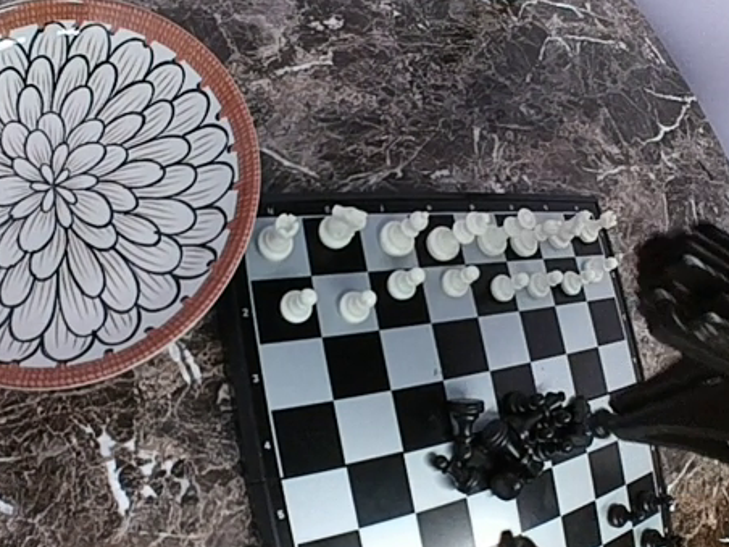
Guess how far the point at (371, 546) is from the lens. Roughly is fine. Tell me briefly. The depth is 248 mm.
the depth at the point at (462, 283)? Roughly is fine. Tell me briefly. Maybe 303 mm.
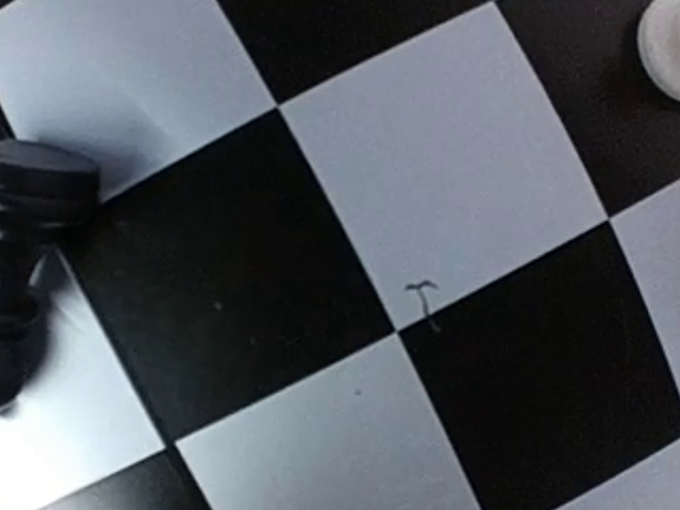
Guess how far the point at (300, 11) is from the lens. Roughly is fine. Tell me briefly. The depth is 89 mm.
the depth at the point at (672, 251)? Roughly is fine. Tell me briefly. Maybe 91 mm.
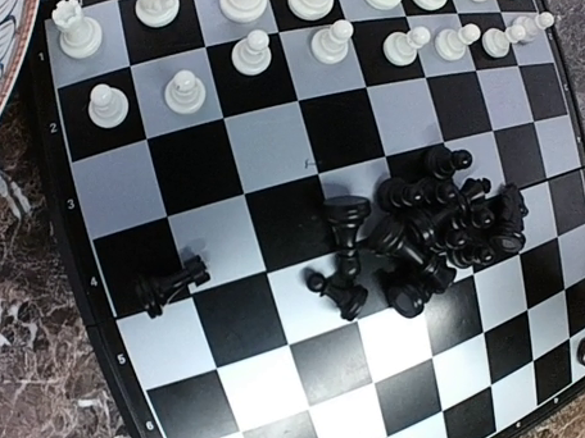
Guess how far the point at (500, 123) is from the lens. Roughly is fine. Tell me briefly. The depth is 202 mm.
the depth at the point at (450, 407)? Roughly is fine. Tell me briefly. Maybe 197 mm.
